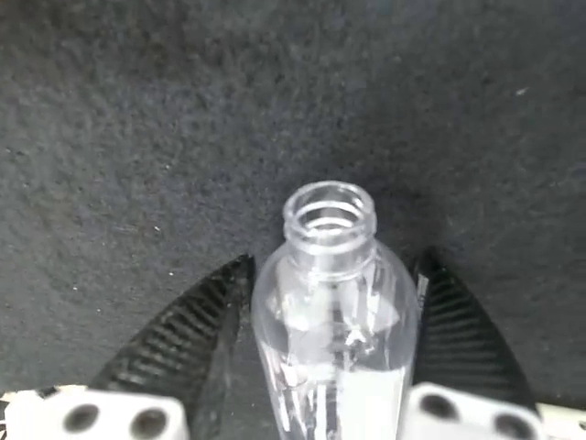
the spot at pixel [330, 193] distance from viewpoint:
10.4 centimeters.
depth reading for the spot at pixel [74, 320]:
17.9 centimeters.
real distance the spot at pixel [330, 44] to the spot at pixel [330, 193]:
3.5 centimeters.
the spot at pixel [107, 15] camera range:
9.0 centimeters.
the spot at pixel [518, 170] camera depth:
9.1 centimeters.
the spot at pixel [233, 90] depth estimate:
9.4 centimeters.
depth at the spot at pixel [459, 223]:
10.3 centimeters.
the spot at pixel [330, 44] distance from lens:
8.3 centimeters.
